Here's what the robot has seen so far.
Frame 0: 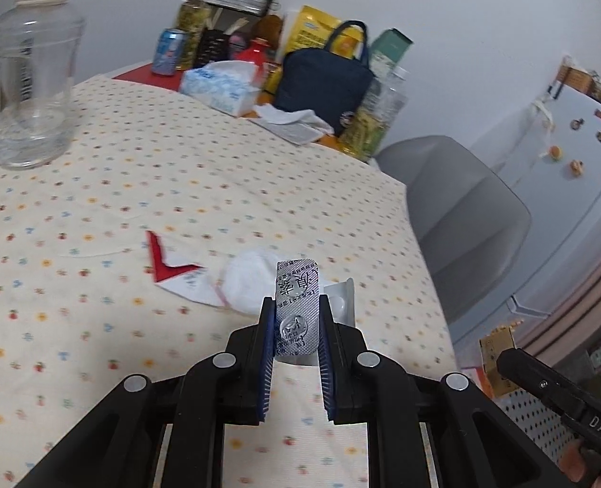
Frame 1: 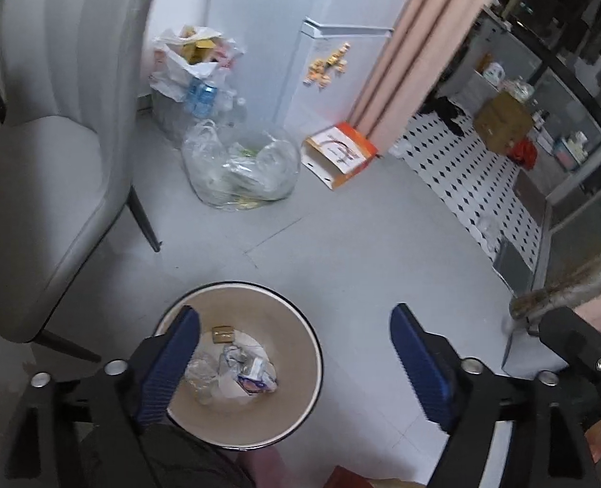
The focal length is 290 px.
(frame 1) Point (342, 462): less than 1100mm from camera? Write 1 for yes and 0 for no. 1
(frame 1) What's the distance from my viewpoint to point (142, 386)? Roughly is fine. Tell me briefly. 65mm or so.
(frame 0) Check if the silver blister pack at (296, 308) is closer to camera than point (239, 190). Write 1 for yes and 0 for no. 1
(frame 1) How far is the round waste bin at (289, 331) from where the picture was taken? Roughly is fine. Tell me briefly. About 468mm.
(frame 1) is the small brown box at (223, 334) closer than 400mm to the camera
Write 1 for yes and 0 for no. 0
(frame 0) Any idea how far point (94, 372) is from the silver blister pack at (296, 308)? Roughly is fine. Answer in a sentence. I get 149mm.
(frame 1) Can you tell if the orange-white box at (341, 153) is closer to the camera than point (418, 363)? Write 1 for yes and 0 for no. 0
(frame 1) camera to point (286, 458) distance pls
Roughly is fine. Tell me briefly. Roughly 643mm from the viewpoint.
